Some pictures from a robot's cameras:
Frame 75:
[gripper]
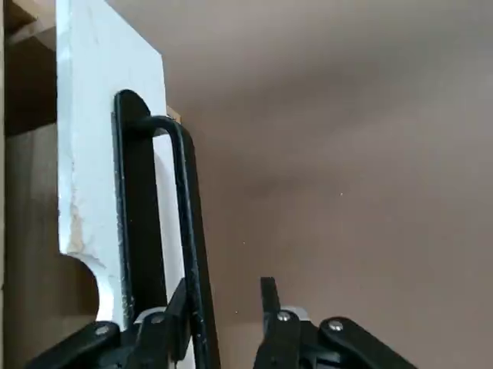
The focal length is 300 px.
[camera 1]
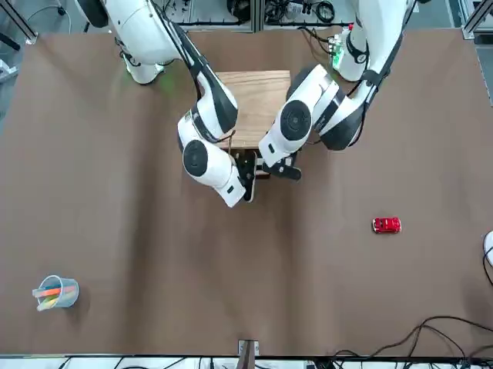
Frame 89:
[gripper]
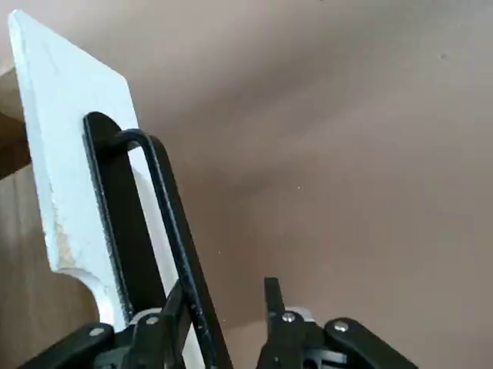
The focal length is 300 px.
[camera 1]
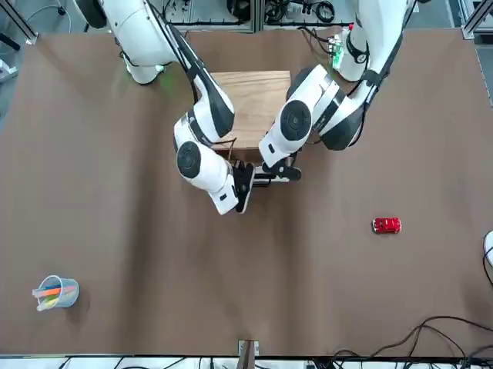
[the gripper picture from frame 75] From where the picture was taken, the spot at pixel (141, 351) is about 84mm away.
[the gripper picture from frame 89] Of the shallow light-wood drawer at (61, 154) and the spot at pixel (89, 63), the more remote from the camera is the spot at pixel (89, 63).
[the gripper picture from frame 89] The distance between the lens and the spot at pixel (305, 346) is 91mm.
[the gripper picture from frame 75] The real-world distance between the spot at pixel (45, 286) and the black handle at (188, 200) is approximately 148mm.
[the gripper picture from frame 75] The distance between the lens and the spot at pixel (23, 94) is 239mm.
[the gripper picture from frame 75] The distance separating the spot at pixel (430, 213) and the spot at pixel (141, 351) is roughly 262mm.
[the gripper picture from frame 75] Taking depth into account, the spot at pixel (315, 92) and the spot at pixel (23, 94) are 262mm apart.
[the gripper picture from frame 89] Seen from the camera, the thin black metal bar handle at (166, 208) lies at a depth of 142mm.
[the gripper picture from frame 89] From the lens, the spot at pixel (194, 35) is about 366mm away.
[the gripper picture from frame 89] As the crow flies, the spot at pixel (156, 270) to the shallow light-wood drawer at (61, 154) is 73mm.
